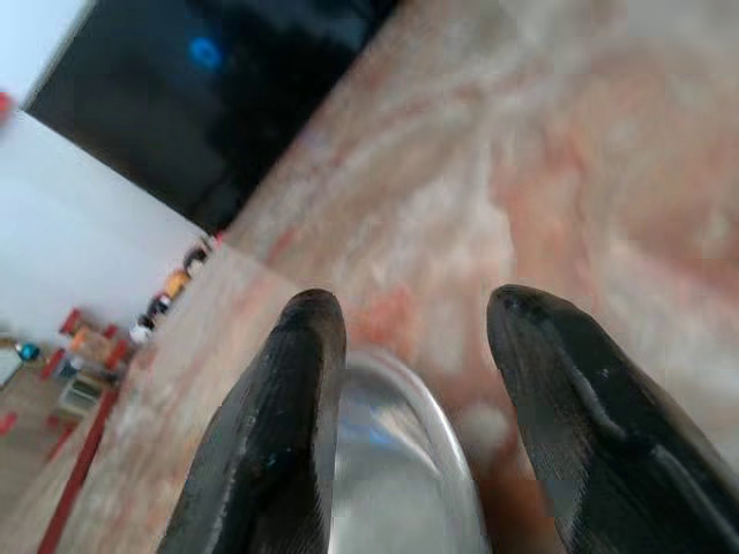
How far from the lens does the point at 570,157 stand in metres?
0.217

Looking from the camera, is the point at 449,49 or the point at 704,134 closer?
the point at 704,134

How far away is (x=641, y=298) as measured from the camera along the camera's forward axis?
0.150 metres

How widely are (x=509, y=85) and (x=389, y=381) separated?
223 mm

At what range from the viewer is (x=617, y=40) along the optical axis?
24.2 centimetres

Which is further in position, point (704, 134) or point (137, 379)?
point (137, 379)

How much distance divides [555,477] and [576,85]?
0.763ft

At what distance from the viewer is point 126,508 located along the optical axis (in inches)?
17.07

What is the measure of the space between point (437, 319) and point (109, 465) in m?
0.557

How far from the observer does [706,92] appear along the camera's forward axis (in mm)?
179

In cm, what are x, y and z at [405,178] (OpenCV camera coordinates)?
(2.8, -7.2, 35.1)

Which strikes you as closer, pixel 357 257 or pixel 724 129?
pixel 724 129

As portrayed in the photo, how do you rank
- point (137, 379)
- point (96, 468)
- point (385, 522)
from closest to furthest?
point (385, 522) → point (96, 468) → point (137, 379)

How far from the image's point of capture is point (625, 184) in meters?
0.183

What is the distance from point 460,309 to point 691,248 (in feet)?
0.311

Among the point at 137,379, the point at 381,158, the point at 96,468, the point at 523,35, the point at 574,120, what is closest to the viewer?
the point at 574,120

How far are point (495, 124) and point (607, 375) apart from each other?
255 millimetres

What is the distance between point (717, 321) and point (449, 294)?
11.5cm

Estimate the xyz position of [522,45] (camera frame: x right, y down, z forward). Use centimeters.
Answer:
(10.9, -16.1, 32.5)

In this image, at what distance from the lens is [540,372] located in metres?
0.077

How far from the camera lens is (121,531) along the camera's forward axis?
1.348 ft

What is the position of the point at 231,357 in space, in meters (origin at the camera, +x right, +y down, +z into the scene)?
(-0.129, 0.079, 0.438)

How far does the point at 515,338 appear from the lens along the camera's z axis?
0.291 feet
